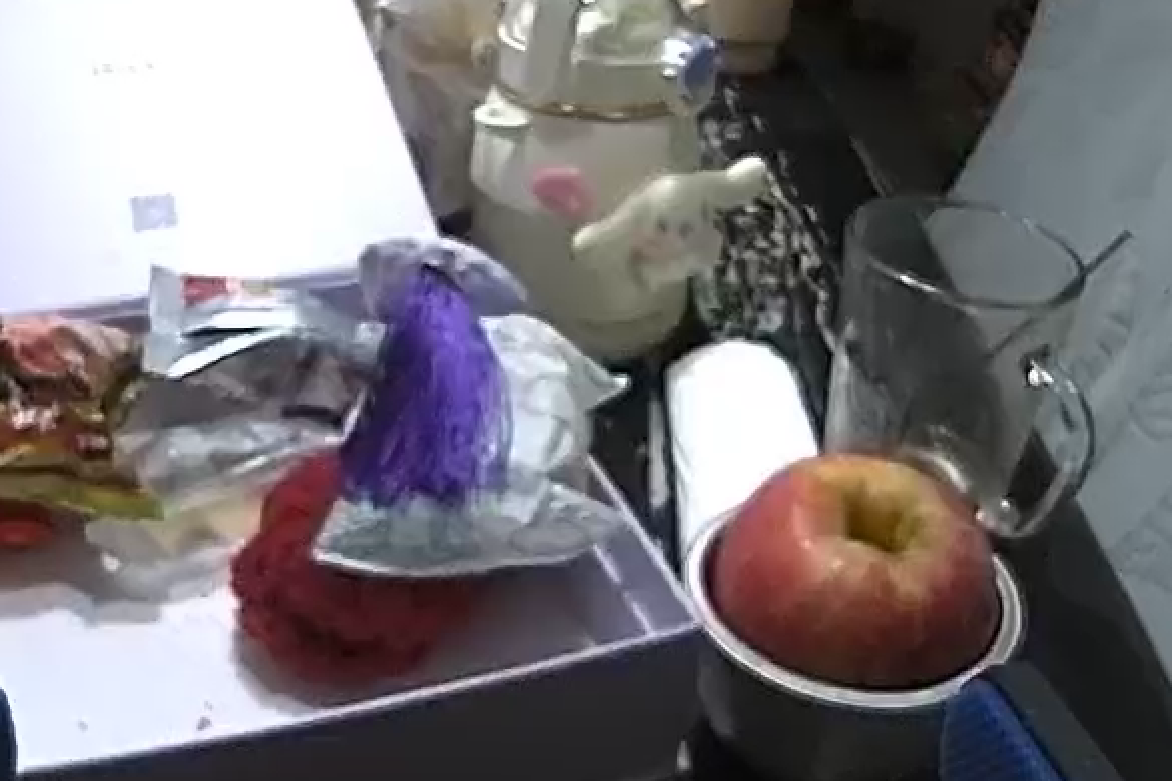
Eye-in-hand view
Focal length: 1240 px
If you cut the photo vertically between the apple and the white kettle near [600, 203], would the white kettle be on the right-hand piece?
Answer: no
Suppose someone stood far beyond both objects, looking straight back toward the camera. Which would be nearer to them, the apple or the white kettle?
Answer: the white kettle
If image x increased to the left instead, would the x of the purple tassel minus the x of the apple be negative or positive?
Answer: positive
If the items were numbered upward starting from the bottom of the picture, which of the white kettle or the apple gets the smaller number?
Answer: the apple
